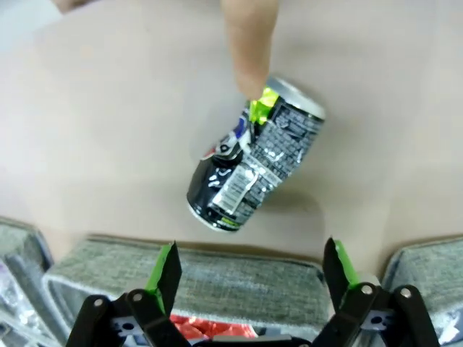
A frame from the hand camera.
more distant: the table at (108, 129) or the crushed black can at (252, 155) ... The table.
